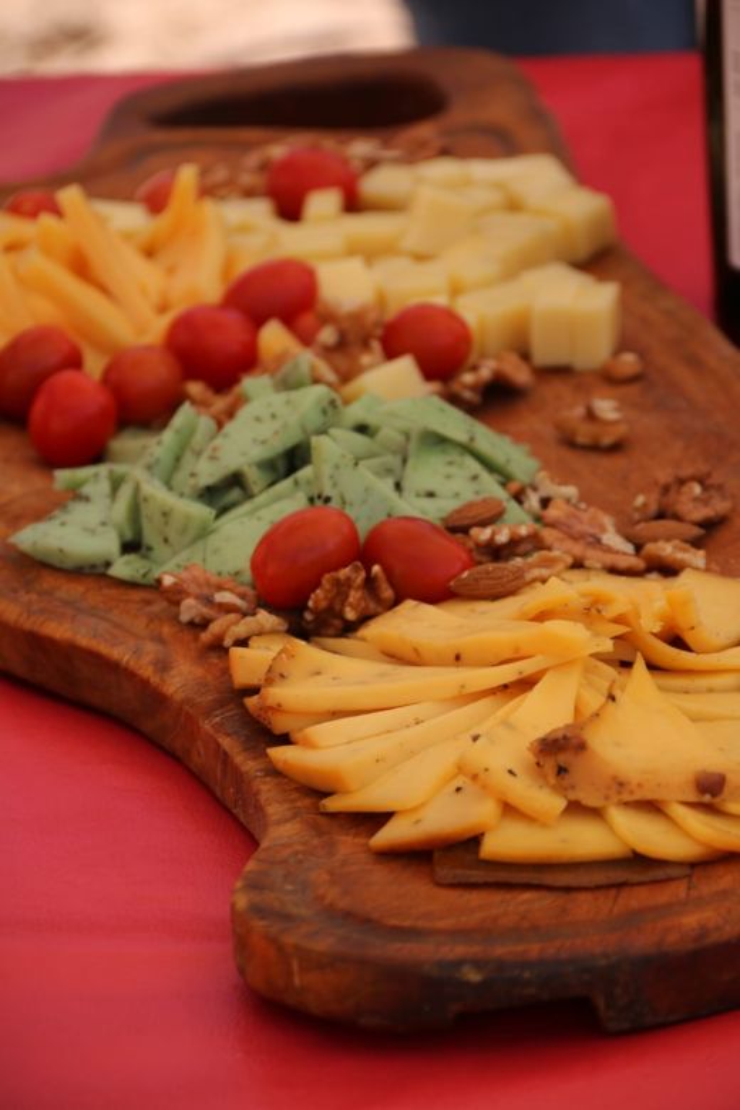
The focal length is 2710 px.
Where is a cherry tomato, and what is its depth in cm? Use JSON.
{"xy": [416, 557], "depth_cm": 71.3}
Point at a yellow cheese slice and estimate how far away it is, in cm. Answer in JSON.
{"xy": [374, 680], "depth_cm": 66.0}
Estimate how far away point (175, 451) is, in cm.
79.1
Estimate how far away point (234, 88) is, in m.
1.146
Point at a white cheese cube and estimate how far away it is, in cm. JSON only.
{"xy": [389, 382], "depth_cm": 83.7}
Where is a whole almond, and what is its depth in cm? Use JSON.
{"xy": [662, 531], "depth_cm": 74.5}
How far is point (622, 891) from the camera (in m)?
0.609
